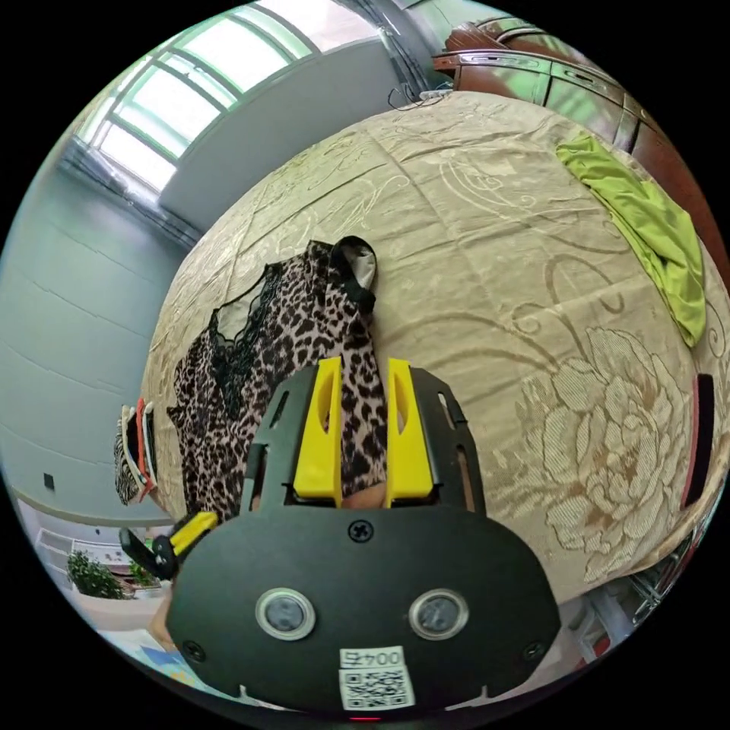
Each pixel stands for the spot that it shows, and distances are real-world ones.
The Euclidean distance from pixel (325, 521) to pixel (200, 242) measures 193.0 cm.
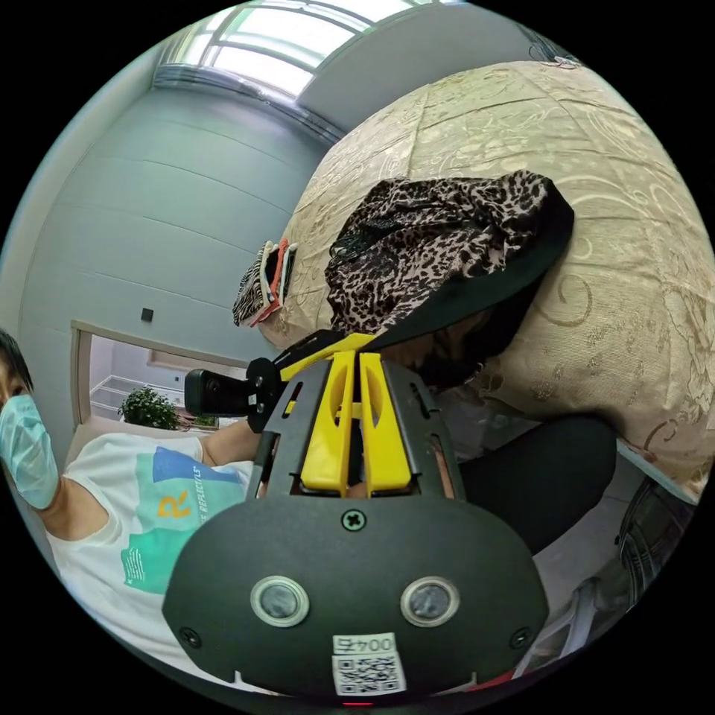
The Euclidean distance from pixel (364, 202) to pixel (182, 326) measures 182.5 cm.
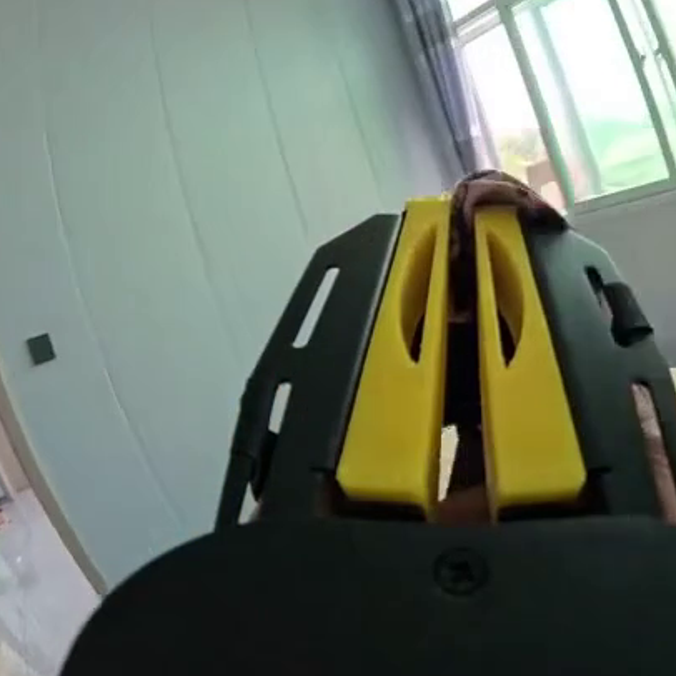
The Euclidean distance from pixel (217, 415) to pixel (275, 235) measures 97.9 cm.
